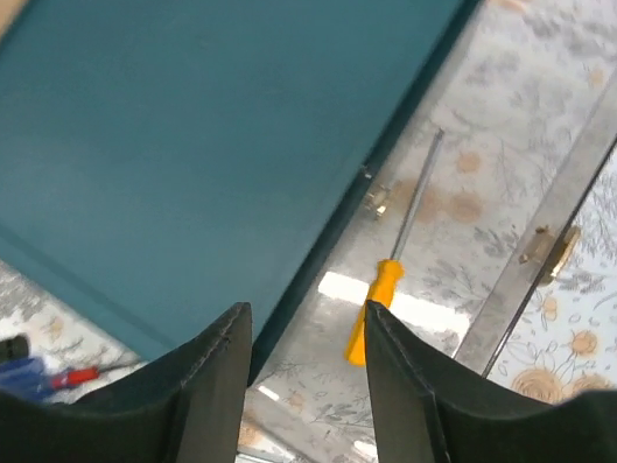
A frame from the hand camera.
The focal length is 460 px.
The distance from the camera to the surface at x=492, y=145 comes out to 395 mm.
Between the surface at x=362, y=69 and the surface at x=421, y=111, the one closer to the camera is the surface at x=362, y=69.
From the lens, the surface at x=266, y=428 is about 370 mm away.
